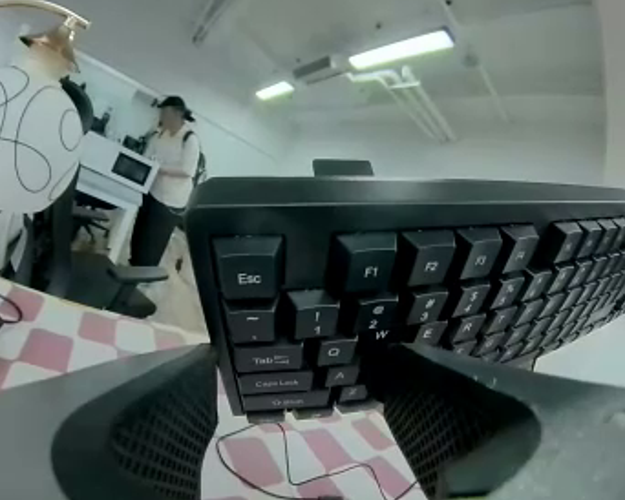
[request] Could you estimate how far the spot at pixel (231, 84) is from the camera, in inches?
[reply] 202.0
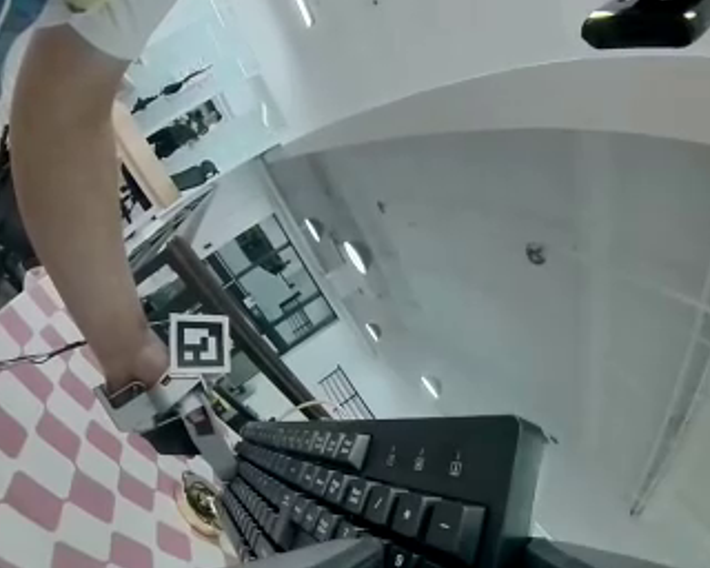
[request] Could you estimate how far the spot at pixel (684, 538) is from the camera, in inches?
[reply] 88.3
